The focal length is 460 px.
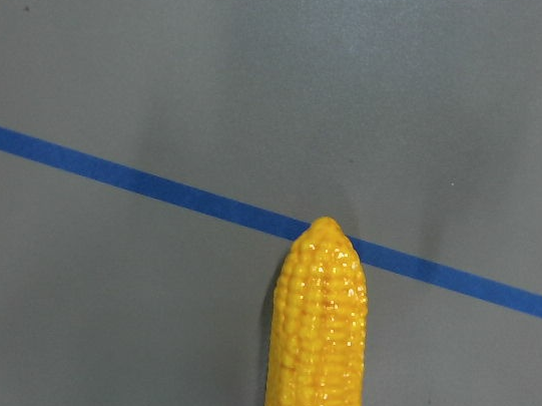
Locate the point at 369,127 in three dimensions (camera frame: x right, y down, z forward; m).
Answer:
(0.042, -0.032, 0.198)

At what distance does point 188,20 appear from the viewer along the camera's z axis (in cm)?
19.5

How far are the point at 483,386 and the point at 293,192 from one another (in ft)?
0.409

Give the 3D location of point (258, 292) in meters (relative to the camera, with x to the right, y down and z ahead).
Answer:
(-0.005, 0.040, 0.206)

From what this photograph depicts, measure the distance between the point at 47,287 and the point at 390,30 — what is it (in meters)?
0.186

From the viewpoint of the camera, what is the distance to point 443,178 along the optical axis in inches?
7.88

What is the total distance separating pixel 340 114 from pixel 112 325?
137 millimetres

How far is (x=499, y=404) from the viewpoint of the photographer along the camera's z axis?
8.31 inches

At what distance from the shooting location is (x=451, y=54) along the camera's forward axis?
0.195 meters

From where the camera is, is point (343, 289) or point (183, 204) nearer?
point (343, 289)

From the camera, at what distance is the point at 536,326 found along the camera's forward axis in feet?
0.677

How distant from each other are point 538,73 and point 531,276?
89 millimetres

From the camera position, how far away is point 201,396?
0.212 meters

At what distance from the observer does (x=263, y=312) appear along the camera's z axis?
8.14 inches

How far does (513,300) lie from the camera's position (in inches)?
8.07

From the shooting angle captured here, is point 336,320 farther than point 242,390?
No

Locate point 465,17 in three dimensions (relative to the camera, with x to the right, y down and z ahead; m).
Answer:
(0.082, -0.078, 0.193)

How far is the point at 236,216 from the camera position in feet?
0.664

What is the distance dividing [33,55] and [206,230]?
10.4 cm

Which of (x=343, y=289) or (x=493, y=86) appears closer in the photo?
(x=343, y=289)

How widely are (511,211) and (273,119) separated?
4.41 inches
